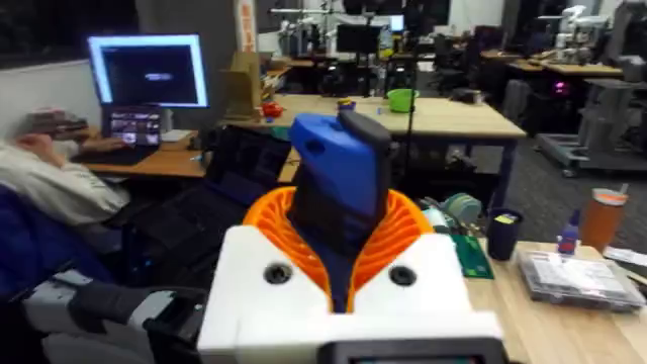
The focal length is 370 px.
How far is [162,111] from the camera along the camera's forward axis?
6.506 ft

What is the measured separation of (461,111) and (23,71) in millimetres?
2562

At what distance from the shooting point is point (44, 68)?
6.690 feet

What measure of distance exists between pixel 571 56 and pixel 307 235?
506.7 centimetres

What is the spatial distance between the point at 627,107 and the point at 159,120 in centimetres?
378.3

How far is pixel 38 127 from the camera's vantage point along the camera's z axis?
2.00 meters

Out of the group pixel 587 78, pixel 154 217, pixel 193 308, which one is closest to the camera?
pixel 193 308

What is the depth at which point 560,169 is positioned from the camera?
329.9cm

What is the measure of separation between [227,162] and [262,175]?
174 millimetres

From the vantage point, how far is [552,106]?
396.2 cm

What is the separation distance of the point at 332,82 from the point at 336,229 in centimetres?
280.6

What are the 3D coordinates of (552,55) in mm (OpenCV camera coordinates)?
(2668, -1448, 4386)

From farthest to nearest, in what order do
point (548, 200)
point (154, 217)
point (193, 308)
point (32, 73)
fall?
point (548, 200)
point (32, 73)
point (154, 217)
point (193, 308)

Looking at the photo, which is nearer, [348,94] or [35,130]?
[35,130]

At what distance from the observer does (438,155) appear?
2.26 m

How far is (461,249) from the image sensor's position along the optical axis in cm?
88.3

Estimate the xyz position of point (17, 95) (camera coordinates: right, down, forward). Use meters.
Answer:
(-1.612, -0.423, 1.918)

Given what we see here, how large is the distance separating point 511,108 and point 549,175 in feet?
4.70

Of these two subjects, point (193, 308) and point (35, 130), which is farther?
point (35, 130)

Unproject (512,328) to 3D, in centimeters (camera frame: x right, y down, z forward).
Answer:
(33.0, 27.2, 66.2)

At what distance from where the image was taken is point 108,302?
44.1 centimetres

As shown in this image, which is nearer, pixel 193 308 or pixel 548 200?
pixel 193 308

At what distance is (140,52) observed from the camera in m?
1.86
